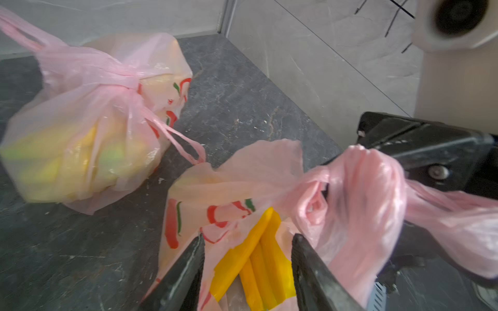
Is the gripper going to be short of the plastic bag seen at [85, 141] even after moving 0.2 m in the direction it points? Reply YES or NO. NO
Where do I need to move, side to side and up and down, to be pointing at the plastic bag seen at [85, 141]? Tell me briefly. Just 0.194 m left and 0.001 m up.
